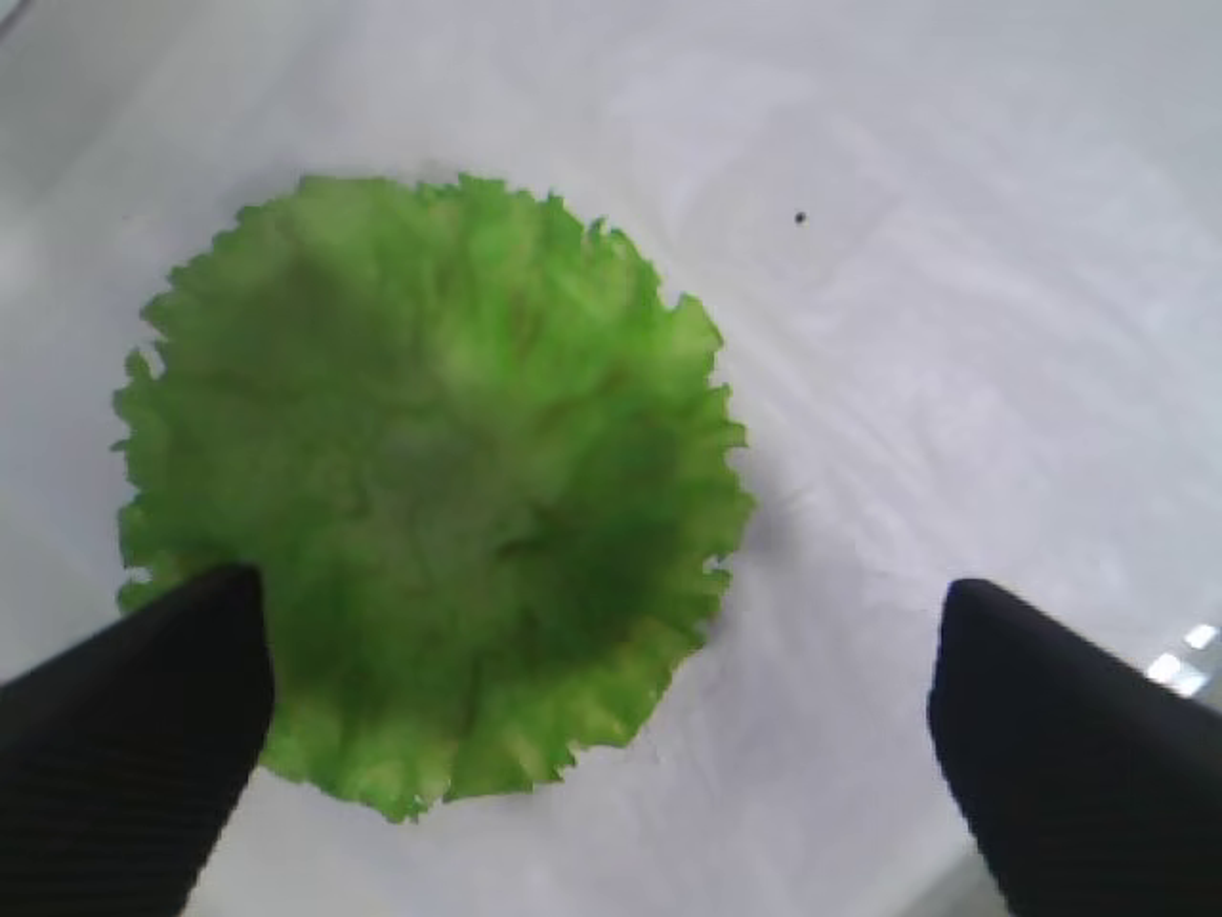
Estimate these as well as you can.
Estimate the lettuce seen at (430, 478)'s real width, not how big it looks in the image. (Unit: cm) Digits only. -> 11.4
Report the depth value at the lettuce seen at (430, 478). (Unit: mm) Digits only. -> 169
